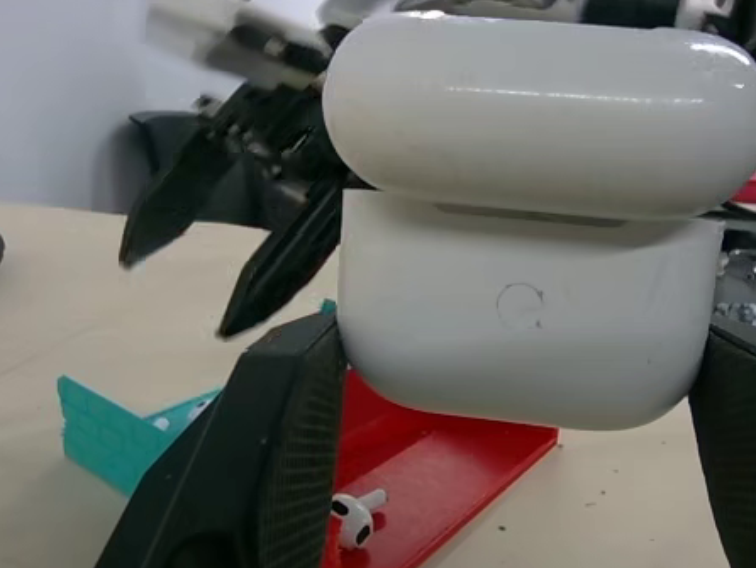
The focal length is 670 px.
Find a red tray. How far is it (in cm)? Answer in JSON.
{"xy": [443, 467], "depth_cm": 29.5}
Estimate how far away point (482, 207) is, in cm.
8.5
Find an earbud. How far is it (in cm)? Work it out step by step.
Pixel: (353, 509)
Endpoints: (357, 496), (364, 545)
Size in pixels = sqrt((364 - 357)^2 + (545 - 496)^2) = 49 px
Real size: about 1.7 cm
Distance = focal length * real size / size in pixels = 670 * 1.7 / 49 = 23.2 cm
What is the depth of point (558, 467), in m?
0.311
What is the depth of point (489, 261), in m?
0.087
